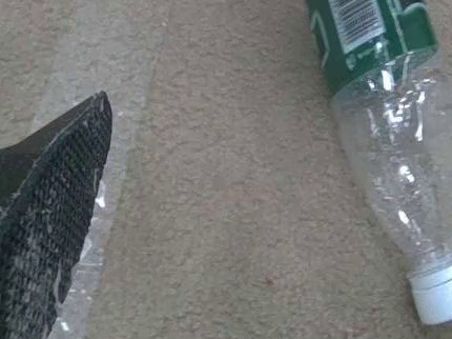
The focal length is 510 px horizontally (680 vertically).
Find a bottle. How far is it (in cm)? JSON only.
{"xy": [398, 113], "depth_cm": 24.5}
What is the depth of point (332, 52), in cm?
25.5
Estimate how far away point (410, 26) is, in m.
0.246
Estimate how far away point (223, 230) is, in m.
0.254
